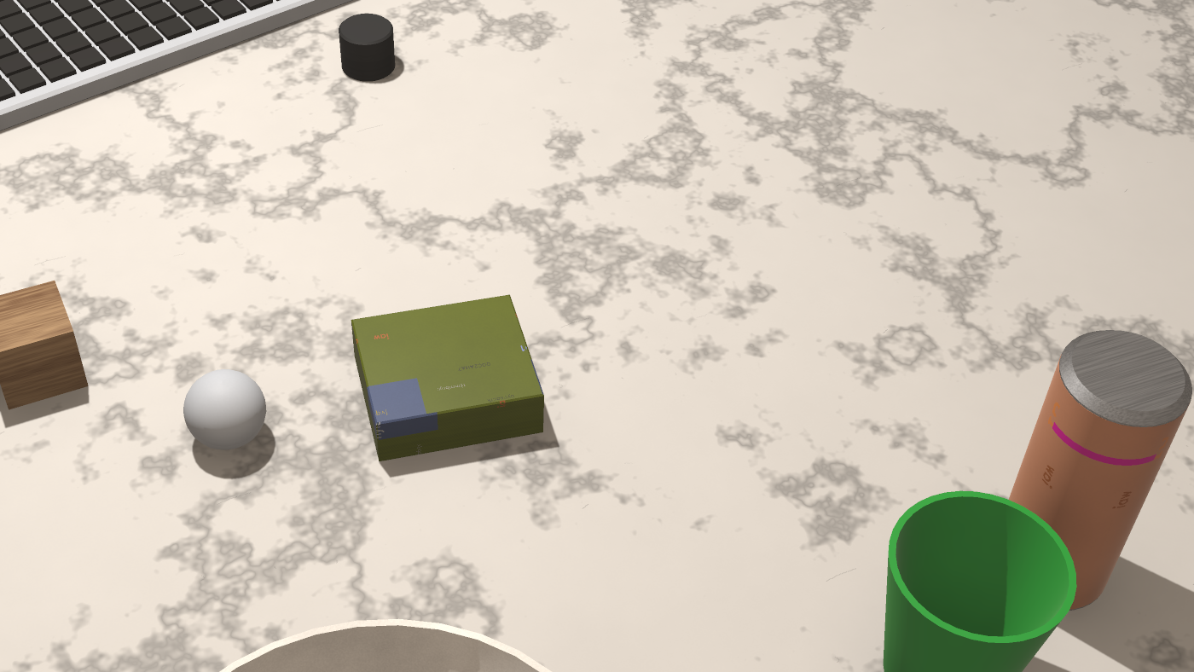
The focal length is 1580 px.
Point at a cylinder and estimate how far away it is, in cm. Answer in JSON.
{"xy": [367, 47], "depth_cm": 95.4}
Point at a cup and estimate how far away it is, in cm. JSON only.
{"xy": [972, 585], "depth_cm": 68.8}
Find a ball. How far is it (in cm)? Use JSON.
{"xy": [224, 409], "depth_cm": 73.5}
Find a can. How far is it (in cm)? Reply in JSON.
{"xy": [1101, 446], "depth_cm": 63.4}
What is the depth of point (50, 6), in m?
0.985
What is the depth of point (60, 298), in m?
0.774
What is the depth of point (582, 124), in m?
0.952
